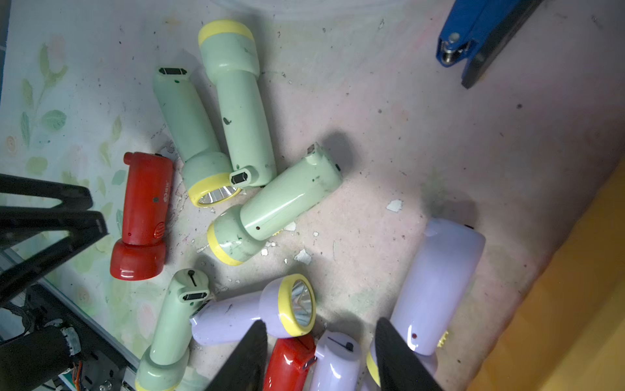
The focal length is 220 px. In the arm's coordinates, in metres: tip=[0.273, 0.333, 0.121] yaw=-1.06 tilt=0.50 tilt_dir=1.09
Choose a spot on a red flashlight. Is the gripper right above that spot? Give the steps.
Red flashlight: pixel (137, 258)
Where the gripper would land: (351, 257)
Gap right in the picture ≈ -0.216 m
Gap up in the picture ≈ -0.012 m
Picture right, in the arm's axes = (cos(yaw), sin(yaw)) = (cos(-1.06), sin(-1.06)) = (0.489, -0.872)
Picture up, in the arm's axes = (-sin(yaw), cos(yaw)) = (0.872, 0.489)
Move = gap right × picture right + gap up × picture up = -0.216 × (0.489, -0.872) + (-0.012) × (0.872, 0.489) = (-0.116, 0.182) m
New position = tip + move = (0.273, 0.333) + (-0.116, 0.182) = (0.157, 0.515) m
Length of the move = √((-0.116)² + 0.182²) = 0.216 m
Lined up (within 0.02 m)? 0.216 ≥ 0.02, so no
